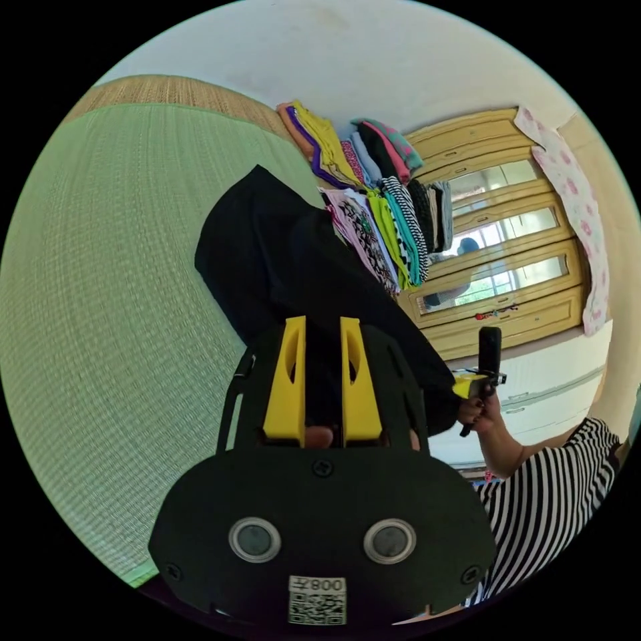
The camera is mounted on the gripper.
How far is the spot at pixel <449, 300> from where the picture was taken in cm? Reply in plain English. Somewhere near 143.4cm.
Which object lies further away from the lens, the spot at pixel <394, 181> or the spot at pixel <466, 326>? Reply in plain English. The spot at pixel <466, 326> is further away.
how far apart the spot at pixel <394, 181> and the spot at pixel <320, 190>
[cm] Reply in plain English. About 29.0cm.
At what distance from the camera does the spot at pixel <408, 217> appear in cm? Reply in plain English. About 59.1cm from the camera.
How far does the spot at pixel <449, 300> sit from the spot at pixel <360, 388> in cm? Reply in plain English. roughly 176.2cm
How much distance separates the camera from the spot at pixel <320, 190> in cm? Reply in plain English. It's about 62.5cm away.
